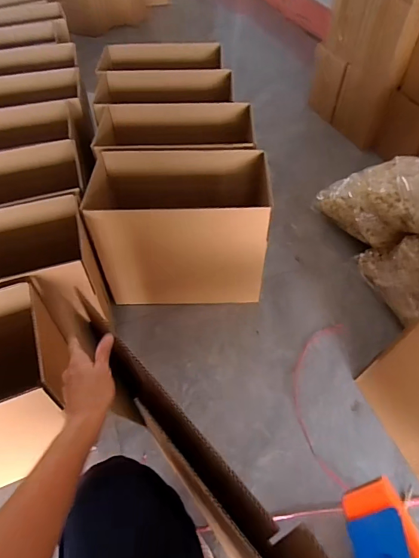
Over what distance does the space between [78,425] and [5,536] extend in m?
0.11

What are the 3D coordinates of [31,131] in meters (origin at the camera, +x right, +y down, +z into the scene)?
(-0.606, -0.502, 1.300)

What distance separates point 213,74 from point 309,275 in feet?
2.28

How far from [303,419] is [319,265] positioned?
1.586ft

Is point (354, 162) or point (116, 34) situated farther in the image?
point (116, 34)

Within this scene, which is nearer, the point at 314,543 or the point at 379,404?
the point at 314,543

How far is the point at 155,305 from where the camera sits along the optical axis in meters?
1.08

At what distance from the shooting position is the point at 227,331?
1.04 meters

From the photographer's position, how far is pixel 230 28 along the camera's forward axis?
2464 millimetres

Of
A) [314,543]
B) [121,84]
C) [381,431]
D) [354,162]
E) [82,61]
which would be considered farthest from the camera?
[82,61]

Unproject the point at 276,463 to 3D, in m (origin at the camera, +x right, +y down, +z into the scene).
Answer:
(0.146, 0.405, 0.845)

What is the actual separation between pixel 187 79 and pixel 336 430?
3.582ft

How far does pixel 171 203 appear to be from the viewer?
1.06m

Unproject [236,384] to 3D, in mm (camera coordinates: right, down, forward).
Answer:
(66, 262, 954)

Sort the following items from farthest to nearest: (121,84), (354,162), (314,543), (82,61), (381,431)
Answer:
(82,61), (354,162), (121,84), (381,431), (314,543)

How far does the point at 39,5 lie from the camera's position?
1496mm

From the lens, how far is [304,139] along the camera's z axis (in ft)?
5.50

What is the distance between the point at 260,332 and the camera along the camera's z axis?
104.4 cm

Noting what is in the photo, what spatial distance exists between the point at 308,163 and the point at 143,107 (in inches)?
27.88

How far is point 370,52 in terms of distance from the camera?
1360 mm

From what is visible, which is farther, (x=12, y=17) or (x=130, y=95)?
(x=12, y=17)

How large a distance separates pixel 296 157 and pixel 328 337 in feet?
2.80

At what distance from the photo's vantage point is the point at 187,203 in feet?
3.48
